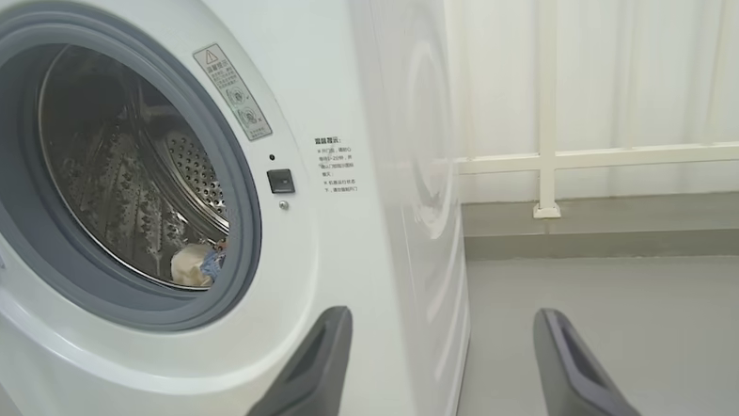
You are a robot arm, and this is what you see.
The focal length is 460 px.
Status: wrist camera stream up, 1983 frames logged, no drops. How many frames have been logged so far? 1983 frames have been logged.
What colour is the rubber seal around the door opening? grey
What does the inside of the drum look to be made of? shiny metal, likely stainless steel
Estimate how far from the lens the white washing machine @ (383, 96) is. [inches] about 16.0 inches
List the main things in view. washing machine, fabric in the drum, railing, floor, gripper fingers
